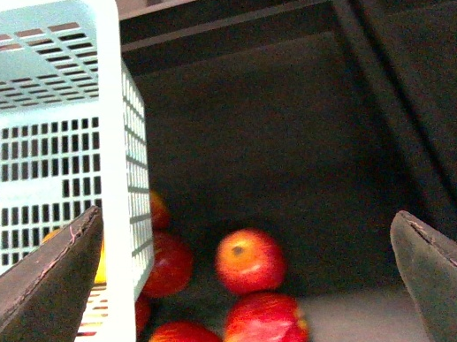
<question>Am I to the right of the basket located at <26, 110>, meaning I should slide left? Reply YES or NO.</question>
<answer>YES</answer>
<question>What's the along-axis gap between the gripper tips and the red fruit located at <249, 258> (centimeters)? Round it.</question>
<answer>about 20 cm</answer>
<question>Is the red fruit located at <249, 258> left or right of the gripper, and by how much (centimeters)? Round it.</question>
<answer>right 3 cm</answer>
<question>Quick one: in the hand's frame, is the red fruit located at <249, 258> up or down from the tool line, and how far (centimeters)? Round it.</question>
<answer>down 24 cm</answer>
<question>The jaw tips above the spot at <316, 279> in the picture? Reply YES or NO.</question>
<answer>YES</answer>
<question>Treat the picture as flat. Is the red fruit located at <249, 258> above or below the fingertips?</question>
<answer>below</answer>
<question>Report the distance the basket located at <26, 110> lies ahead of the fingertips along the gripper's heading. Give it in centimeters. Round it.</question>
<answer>about 34 cm</answer>
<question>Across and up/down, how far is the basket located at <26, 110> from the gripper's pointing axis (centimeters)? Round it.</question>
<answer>left 26 cm, down 12 cm</answer>
